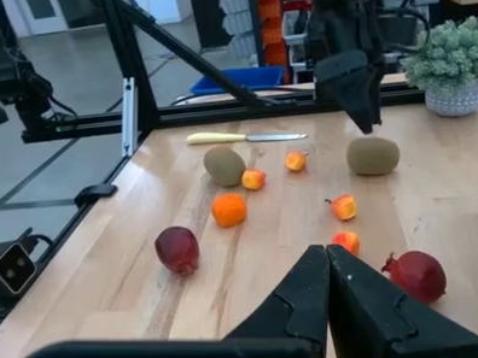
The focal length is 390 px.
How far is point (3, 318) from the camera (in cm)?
39.6
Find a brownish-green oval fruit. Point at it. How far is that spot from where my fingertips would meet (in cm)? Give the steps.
Where the fingertips would meet: at (323, 259), depth ≈ 10.9 cm
Brownish-green oval fruit: at (373, 151), depth ≈ 51.8 cm
Forward = object depth - fingertip depth = 51.8 - 10.9 = 40.9 cm
Right of the fingertips ≈ 10.6 cm
Down from the fingertips ≈ -7.4 cm
Distance = √(forward² + right² + down²) = √(40.9² + 10.6² + (-7.4)²) = 42.9 cm
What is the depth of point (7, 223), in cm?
216.6
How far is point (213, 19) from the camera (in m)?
4.291
